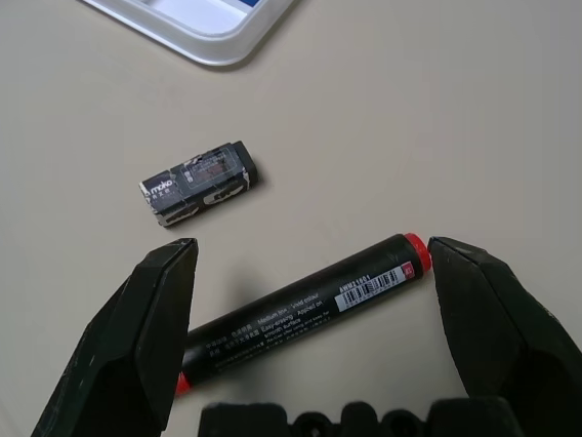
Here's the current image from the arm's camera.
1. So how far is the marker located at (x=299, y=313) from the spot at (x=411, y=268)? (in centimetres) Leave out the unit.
4.3
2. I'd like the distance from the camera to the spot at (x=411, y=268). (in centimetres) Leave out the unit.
14.4
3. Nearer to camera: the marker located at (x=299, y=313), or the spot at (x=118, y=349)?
spot at (x=118, y=349)
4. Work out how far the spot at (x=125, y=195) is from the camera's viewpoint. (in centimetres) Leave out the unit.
16.5
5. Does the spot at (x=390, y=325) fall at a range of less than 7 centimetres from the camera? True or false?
False.
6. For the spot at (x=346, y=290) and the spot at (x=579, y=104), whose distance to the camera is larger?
spot at (x=579, y=104)
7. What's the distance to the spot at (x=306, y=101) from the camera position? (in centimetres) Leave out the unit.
18.2
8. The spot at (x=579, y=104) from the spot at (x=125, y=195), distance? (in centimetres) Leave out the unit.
20.2
